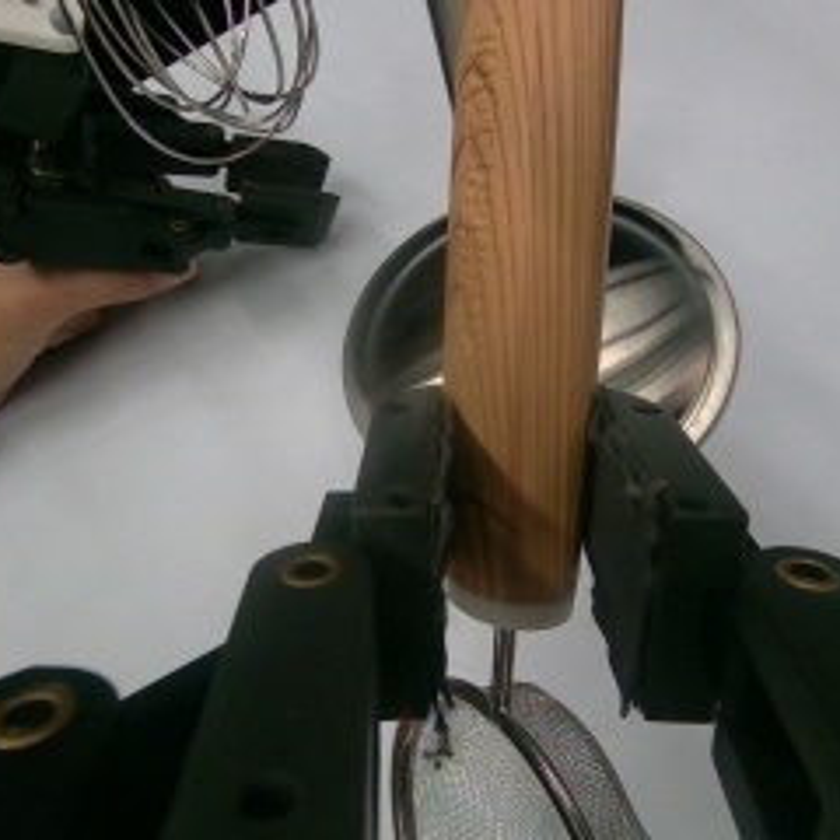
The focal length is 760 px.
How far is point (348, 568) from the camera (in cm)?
7.2
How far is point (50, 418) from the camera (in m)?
0.324
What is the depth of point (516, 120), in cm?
8.9
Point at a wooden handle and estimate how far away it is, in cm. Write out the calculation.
Position in the image: (540, 43)
Edges: (446, 308), (600, 317)
Apparent size = sqrt((600 - 446)^2 + (317 - 308)^2) = 154 px
Physical size: about 1.9 cm
Distance = focal length * physical size / apparent size = 760 * 1.9 / 154 = 9.4 cm
